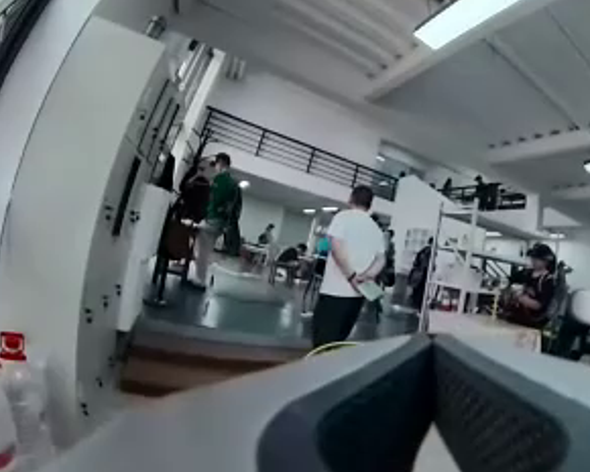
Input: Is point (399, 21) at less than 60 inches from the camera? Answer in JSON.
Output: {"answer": false}
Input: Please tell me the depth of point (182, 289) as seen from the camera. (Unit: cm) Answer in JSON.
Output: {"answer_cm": 380.0}
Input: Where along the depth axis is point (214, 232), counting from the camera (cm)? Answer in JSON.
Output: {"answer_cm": 399.0}
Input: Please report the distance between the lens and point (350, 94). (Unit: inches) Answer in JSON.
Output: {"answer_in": 110.2}
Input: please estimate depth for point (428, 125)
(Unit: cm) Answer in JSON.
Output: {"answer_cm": 306.5}
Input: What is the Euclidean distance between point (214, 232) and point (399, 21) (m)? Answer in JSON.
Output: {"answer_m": 3.087}
